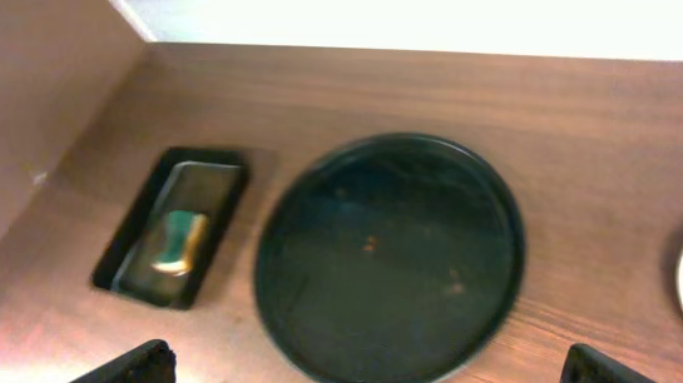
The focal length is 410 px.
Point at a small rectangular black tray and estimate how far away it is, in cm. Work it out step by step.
Location: (139, 219)
Edges: (137, 299), (205, 149)
Size in pixels = √((205 - 137)² + (299 - 149)²) = 165 px
Physical size ≈ 27.5 cm
Distance = focal length · physical size / size in pixels = 410 · 27.5 / 165 = 68.3 cm
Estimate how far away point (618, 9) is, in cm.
53.0
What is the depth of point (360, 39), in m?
0.748
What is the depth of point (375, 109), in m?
0.681
